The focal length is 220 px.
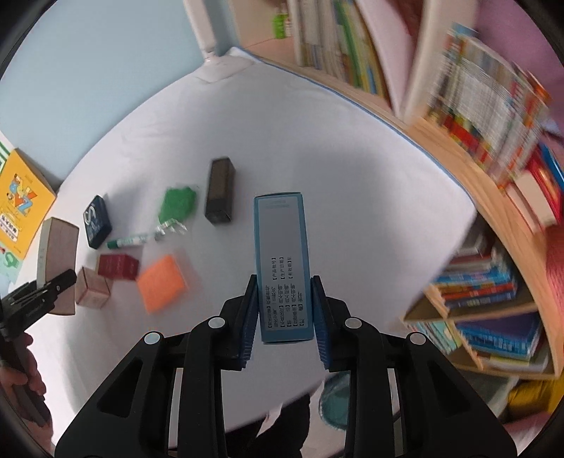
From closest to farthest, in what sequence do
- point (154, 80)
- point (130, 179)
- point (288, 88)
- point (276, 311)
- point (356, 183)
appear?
point (276, 311)
point (356, 183)
point (130, 179)
point (288, 88)
point (154, 80)

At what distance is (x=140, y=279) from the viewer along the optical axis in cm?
20.4

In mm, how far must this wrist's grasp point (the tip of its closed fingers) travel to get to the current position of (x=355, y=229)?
118

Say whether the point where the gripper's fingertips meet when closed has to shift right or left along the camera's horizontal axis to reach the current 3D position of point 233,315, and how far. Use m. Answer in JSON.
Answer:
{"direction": "left", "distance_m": 0.022}

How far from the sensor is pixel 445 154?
0.25 m

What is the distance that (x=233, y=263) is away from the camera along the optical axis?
0.22 m

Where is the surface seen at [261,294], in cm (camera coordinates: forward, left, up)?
(10.5, 1.2, -3.2)

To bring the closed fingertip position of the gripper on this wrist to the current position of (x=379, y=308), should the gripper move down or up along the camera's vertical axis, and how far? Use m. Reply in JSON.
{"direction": "down", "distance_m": 0.038}

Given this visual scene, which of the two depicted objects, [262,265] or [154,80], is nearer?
[262,265]

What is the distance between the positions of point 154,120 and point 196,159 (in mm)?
211

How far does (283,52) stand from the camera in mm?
410

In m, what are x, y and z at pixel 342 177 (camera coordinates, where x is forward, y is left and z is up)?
(0.241, -0.067, 0.061)

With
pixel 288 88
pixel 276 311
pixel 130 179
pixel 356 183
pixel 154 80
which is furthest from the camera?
pixel 154 80

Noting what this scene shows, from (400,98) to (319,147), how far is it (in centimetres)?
16.5

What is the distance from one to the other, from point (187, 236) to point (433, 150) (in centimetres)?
36.3

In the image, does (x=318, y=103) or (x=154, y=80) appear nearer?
(x=318, y=103)

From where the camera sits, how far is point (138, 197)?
0.27 metres

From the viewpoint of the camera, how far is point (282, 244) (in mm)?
111

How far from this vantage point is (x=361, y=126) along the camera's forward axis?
272 millimetres

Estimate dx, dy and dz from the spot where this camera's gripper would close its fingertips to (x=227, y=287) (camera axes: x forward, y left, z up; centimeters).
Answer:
(7.8, 5.9, -2.1)

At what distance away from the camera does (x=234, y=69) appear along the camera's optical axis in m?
0.38

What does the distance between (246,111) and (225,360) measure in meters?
0.35

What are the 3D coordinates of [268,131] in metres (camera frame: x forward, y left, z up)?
(0.285, 0.024, 0.141)

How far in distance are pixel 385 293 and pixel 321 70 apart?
415 millimetres

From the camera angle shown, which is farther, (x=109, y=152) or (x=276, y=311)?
(x=109, y=152)

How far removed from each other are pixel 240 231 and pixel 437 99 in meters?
0.37

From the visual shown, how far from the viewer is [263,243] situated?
0.11 meters
